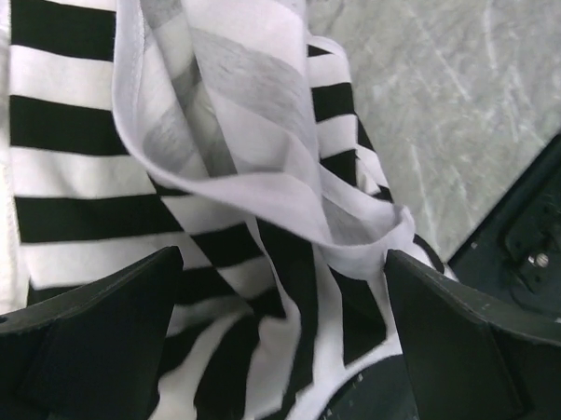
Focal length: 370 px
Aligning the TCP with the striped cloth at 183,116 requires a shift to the left.
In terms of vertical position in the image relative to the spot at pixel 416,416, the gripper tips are further up.
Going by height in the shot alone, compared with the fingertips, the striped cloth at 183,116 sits higher.
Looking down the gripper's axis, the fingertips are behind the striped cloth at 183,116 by 4cm.
